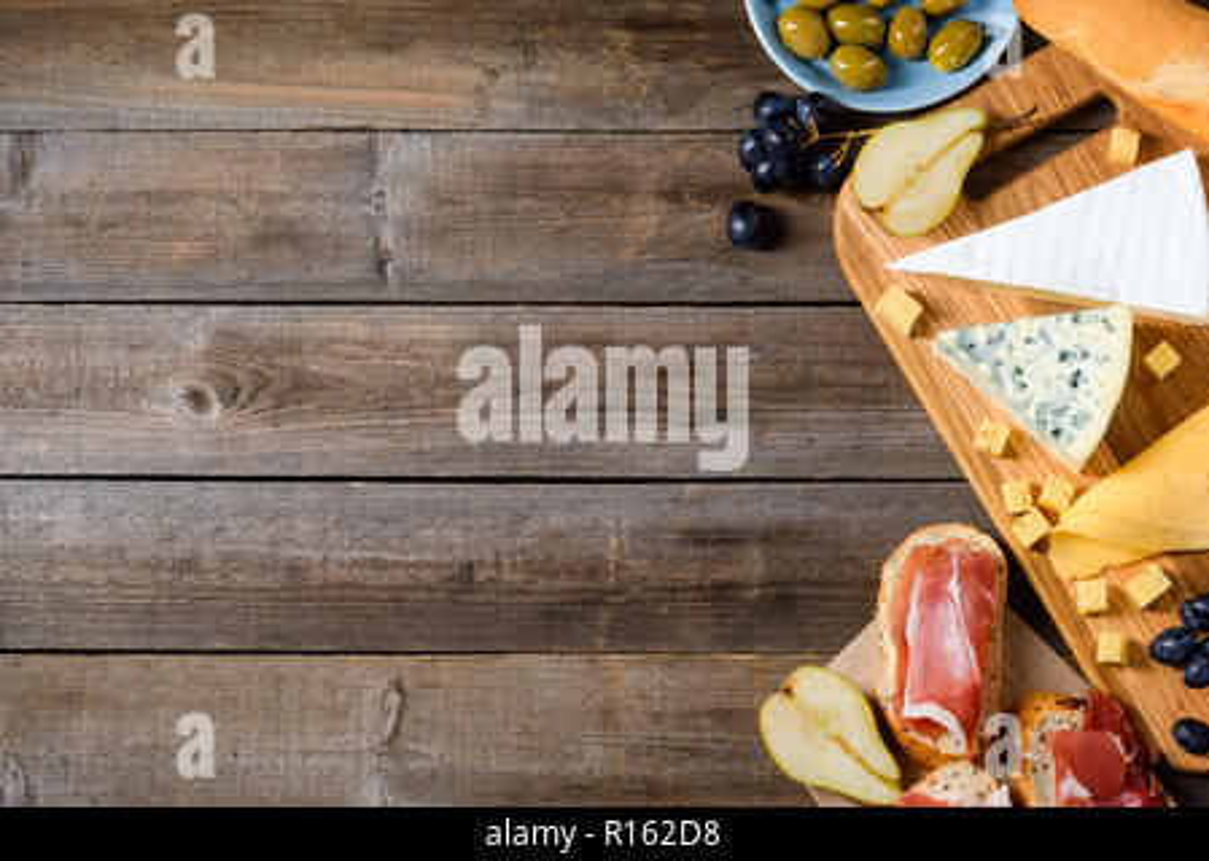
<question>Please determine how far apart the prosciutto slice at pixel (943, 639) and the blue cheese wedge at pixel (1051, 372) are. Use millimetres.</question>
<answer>approx. 139 mm</answer>
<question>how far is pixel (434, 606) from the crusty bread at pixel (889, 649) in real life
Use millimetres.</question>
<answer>approx. 229 mm</answer>
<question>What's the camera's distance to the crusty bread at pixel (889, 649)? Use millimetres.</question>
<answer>approx. 821 mm</answer>
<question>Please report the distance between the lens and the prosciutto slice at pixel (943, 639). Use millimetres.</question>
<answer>approx. 810 mm</answer>
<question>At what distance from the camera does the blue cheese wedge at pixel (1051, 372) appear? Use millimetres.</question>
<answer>approx. 819 mm</answer>
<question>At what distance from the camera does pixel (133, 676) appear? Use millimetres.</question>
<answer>approx. 863 mm</answer>
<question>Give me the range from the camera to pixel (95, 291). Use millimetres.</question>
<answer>approx. 876 mm</answer>
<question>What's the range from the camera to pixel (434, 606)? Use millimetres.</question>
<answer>approx. 863 mm</answer>
